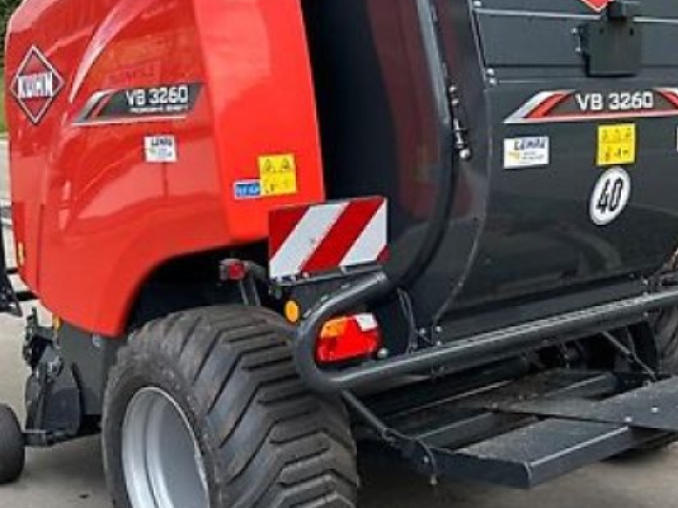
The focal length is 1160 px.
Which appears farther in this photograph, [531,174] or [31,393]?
[31,393]

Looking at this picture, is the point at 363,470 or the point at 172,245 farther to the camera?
the point at 363,470

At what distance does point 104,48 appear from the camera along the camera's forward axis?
396 cm

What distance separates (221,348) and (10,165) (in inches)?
78.0

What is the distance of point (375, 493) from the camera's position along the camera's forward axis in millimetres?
4581

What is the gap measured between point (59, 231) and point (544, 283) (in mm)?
1840

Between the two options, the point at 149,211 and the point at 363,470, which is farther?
the point at 363,470

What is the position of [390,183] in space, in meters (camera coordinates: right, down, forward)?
(0.16, -0.21, 3.52)

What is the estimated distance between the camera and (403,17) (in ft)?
10.9

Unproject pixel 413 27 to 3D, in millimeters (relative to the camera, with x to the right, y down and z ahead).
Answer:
(212, -647, 3296)

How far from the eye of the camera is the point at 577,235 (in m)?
3.66

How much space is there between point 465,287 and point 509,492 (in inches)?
57.1

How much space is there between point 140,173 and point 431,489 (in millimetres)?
1768

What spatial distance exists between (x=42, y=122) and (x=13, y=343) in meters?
3.53

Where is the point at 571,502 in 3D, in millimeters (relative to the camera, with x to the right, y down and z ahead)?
(891, 949, 4440)

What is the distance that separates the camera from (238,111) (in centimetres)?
339

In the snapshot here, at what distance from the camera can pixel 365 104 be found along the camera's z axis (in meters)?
3.54

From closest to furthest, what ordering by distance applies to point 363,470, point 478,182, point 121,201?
point 478,182, point 121,201, point 363,470

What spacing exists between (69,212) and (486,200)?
171 cm

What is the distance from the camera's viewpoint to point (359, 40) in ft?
11.5

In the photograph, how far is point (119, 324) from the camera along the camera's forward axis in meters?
4.05

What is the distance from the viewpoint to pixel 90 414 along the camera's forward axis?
181 inches

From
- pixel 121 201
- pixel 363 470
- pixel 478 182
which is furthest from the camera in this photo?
pixel 363 470
